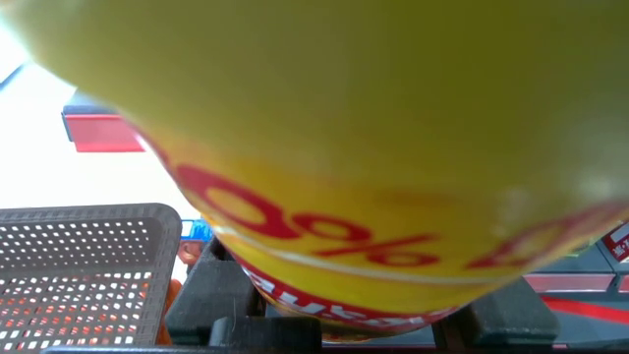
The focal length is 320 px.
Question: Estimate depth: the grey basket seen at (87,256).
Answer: 318 mm

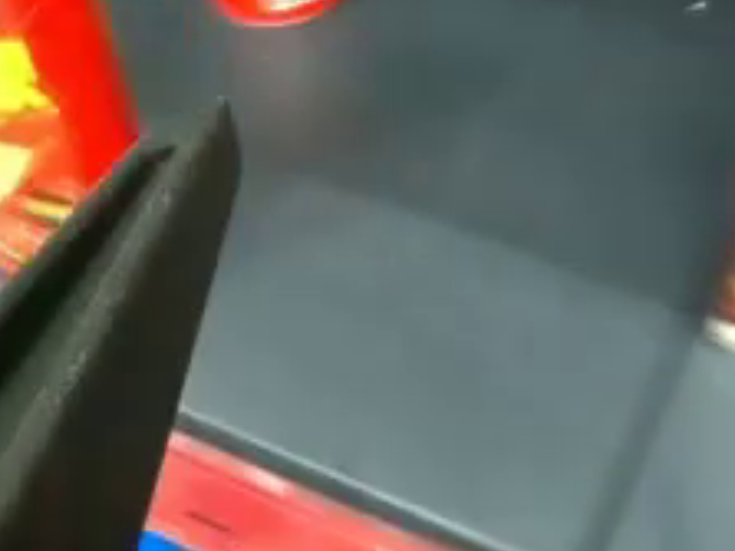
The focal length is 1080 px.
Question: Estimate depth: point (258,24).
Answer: 530 mm

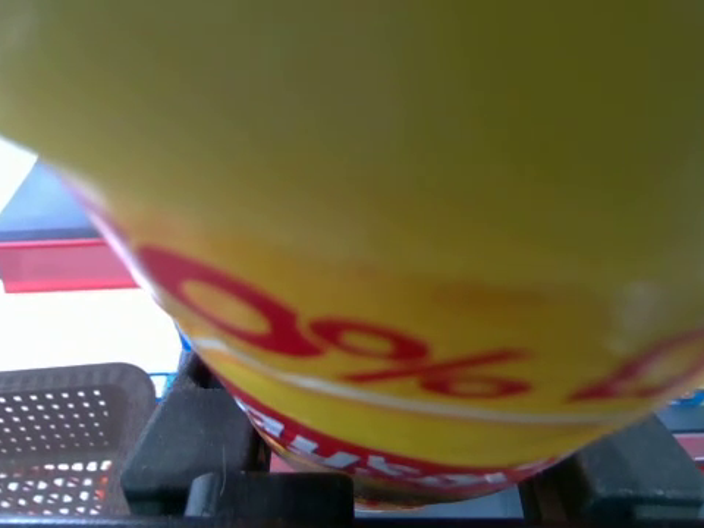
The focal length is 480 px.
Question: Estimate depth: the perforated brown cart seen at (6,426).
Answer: 321 mm

